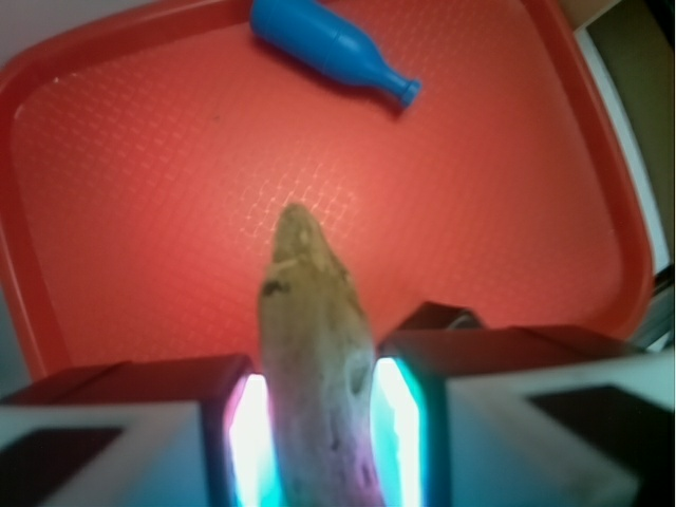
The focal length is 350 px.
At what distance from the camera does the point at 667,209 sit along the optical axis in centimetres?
24.7

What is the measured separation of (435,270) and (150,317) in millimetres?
178

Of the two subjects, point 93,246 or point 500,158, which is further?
point 500,158

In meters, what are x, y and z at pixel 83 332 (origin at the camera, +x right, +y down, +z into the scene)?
(-0.140, 0.043, 0.198)

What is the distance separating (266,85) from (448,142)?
122 mm

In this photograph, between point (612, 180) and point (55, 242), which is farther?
point (612, 180)

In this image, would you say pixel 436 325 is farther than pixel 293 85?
No

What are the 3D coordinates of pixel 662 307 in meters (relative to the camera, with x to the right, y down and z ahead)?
(0.264, 0.038, 0.242)

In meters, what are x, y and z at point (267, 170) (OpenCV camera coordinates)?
(-0.033, -0.054, 0.212)

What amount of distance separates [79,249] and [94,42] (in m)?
0.126

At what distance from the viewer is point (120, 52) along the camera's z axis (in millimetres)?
202

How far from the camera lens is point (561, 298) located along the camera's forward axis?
0.234 m

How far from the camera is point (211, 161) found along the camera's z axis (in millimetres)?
208

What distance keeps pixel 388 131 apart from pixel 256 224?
4.05 inches

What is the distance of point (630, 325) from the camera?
0.225 m

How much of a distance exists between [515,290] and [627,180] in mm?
117

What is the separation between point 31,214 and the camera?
0.195 meters

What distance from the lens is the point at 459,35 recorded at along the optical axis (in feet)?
0.755

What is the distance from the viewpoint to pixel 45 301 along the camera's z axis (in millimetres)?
194

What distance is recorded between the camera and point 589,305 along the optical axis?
23.6cm

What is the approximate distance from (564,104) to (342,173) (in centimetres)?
17.5
